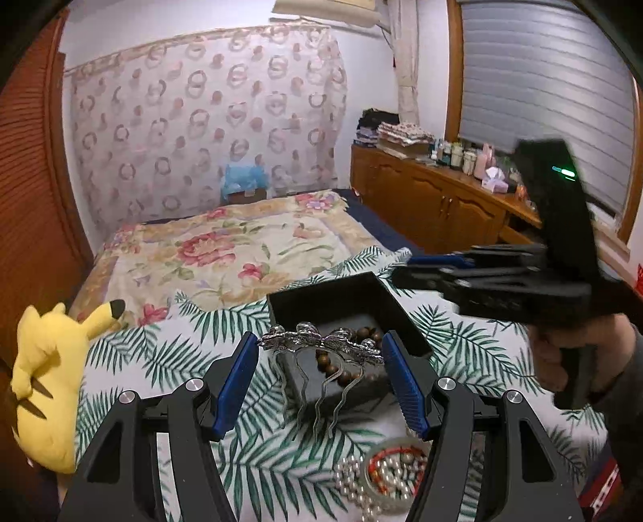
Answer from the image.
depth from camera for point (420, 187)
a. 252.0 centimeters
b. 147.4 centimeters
b
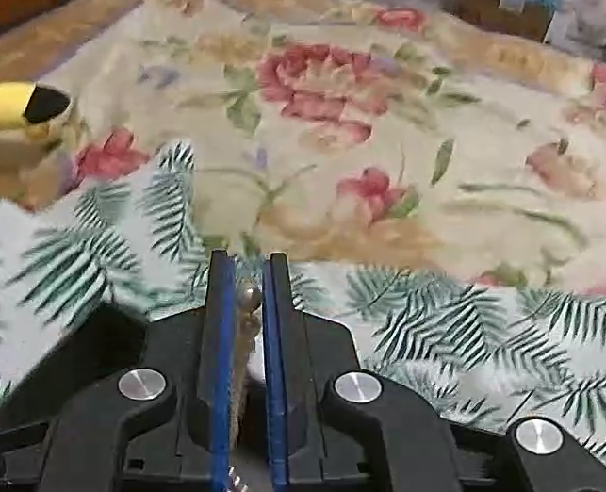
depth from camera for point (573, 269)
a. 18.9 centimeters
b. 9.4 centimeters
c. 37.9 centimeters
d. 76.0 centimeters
d
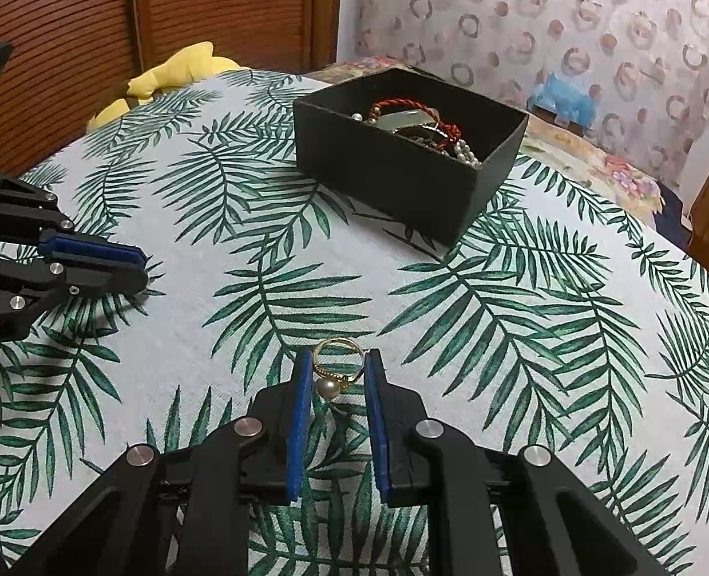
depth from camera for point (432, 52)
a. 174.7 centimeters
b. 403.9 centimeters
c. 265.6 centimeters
a
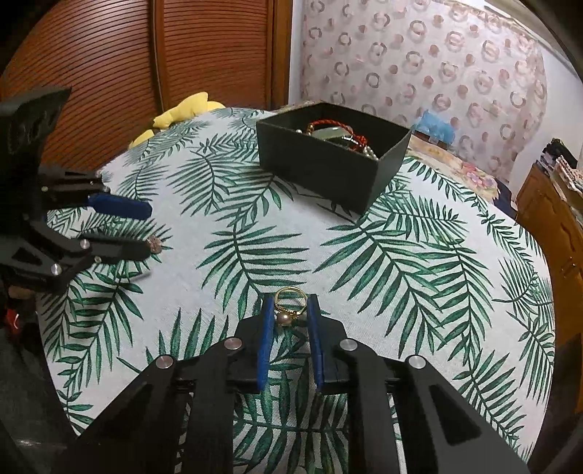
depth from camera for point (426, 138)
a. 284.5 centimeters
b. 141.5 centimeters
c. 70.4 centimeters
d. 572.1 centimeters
b
